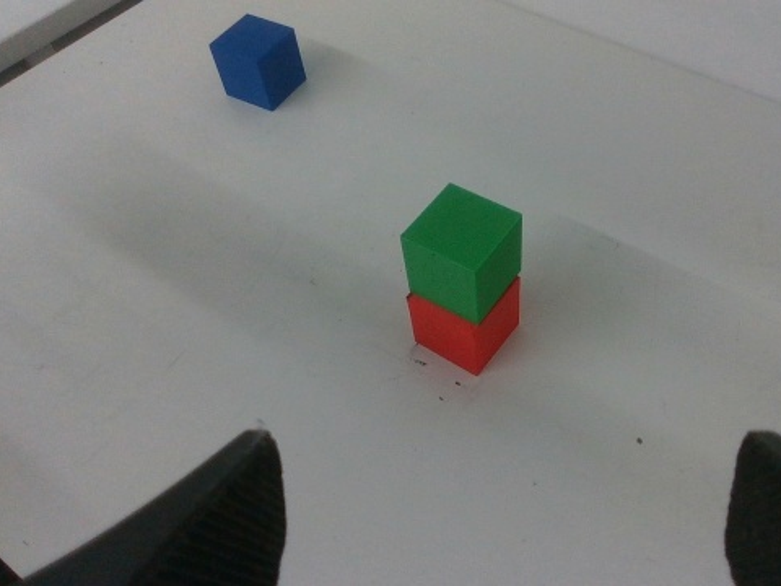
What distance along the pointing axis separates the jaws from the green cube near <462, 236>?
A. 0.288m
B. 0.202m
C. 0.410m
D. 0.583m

A

